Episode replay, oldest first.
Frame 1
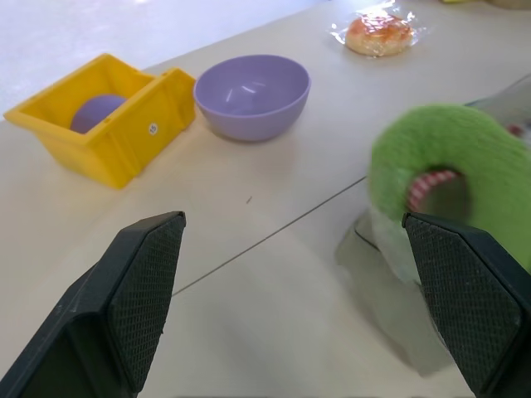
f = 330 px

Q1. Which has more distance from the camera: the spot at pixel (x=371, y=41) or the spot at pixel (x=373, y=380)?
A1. the spot at pixel (x=371, y=41)

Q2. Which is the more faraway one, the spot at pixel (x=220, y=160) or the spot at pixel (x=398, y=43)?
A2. the spot at pixel (x=398, y=43)

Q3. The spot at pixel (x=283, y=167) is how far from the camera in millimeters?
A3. approximately 362 millimeters

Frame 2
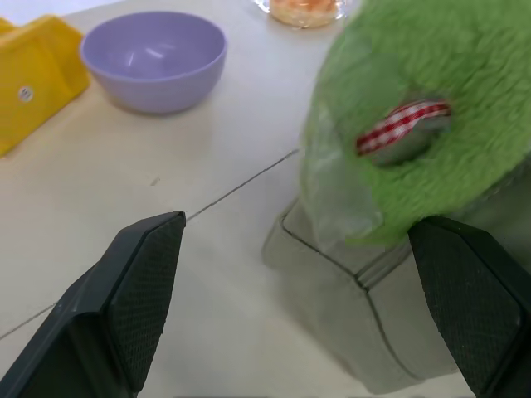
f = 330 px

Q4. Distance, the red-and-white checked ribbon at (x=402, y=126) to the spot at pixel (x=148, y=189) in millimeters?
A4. approximately 228 millimeters

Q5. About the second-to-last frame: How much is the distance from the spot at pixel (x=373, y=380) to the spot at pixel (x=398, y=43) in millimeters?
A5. approximately 477 millimeters

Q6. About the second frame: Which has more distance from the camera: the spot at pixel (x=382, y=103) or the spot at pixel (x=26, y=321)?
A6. the spot at pixel (x=26, y=321)

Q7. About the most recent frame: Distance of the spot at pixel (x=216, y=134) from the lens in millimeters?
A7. approximately 315 millimeters

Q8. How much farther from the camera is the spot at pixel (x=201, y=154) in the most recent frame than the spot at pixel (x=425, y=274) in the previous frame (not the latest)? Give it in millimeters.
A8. 207 millimeters

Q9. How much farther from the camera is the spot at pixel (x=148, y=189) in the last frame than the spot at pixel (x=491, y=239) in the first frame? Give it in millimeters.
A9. 194 millimeters

